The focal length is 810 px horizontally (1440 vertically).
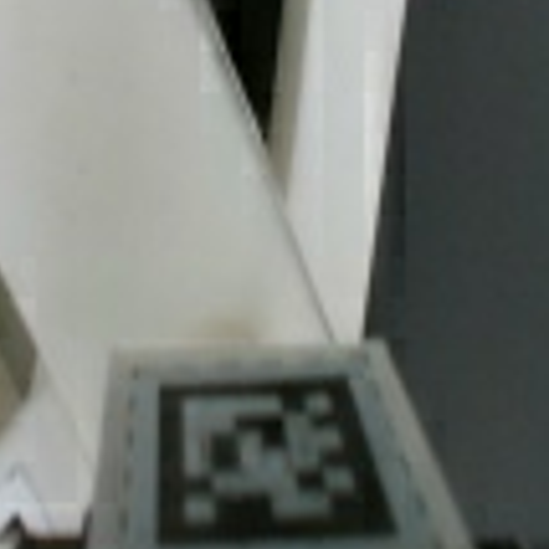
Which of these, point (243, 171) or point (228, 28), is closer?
point (243, 171)

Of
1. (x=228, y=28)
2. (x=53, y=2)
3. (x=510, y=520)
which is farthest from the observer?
(x=510, y=520)

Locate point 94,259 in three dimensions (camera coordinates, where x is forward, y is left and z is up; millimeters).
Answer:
(98, 22, 1)

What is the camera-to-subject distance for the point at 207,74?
9.5 centimetres

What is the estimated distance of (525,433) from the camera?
0.230 meters

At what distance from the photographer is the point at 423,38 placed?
0.205 m

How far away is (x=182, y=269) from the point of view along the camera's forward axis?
0.100 meters

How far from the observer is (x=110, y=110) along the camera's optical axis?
94mm

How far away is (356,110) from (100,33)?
0.091 metres

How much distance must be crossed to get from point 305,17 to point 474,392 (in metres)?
0.085

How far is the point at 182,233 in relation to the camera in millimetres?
99

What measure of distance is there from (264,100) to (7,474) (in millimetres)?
111

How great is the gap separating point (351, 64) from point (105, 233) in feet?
0.286

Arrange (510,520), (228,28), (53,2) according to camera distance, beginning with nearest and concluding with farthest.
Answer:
(53,2) → (228,28) → (510,520)

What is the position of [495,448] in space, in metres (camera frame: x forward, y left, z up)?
(0.229, -0.060, -0.026)

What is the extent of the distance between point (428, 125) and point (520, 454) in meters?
0.060

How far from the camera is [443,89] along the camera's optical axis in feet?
0.685

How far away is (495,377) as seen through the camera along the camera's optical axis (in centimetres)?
22.6

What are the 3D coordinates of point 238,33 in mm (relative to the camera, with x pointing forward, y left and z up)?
(198, 9, 33)

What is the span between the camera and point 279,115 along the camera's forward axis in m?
0.186

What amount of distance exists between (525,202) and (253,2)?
0.256ft

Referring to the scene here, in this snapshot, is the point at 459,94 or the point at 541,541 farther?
the point at 541,541
